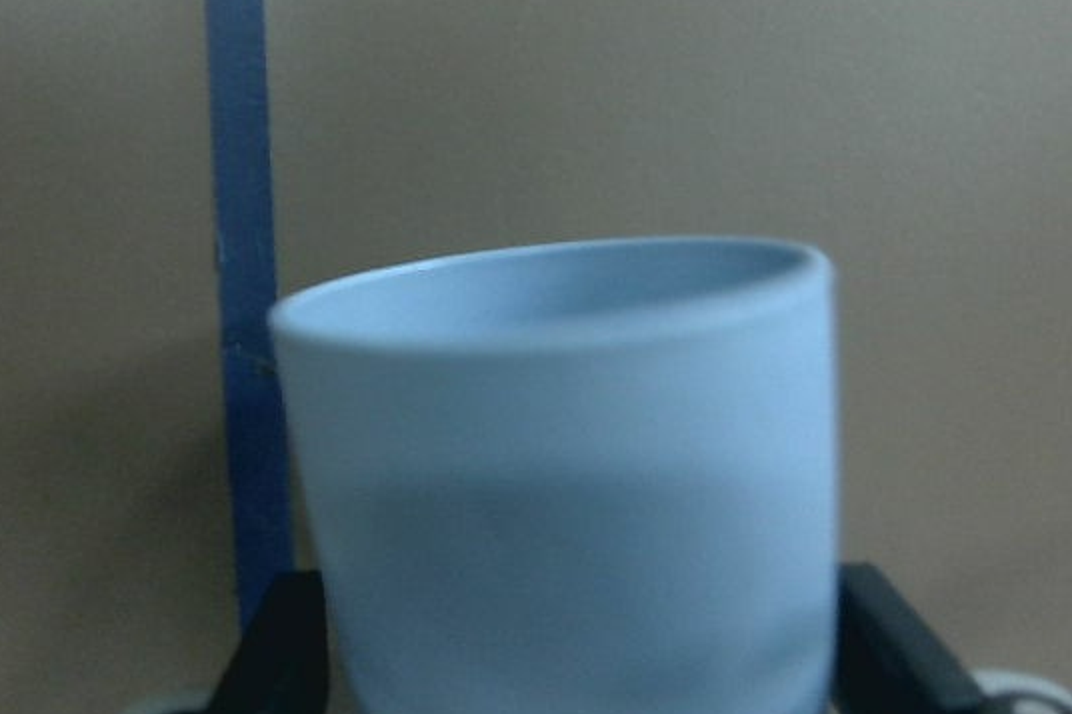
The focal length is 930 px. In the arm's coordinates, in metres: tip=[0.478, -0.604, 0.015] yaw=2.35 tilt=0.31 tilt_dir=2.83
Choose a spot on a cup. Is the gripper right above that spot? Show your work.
Cup: pixel (567, 447)
Going straight down, the gripper lands at: (571, 599)
Gap right in the image ≈ -0.016 m
Gap up in the image ≈ 0.034 m
Image right, in the arm's axes = (cos(yaw), sin(yaw)) = (cos(2.35), sin(2.35)) = (-0.703, 0.711)
Image up, in the arm's axes = (-sin(yaw), cos(yaw)) = (-0.711, -0.703)
Move = gap right * image right + gap up * image up = -0.016 * (-0.703, 0.711) + 0.034 * (-0.711, -0.703) = (-0.013, -0.035) m
Target = tip + move = (0.478, -0.604) + (-0.013, -0.035) = (0.465, -0.639) m
Length of the move = sqrt((-0.013)^2 + (-0.035)^2) = 0.037 m
Lined up (within 0.02 m)? 0.037 >= 0.02, so no
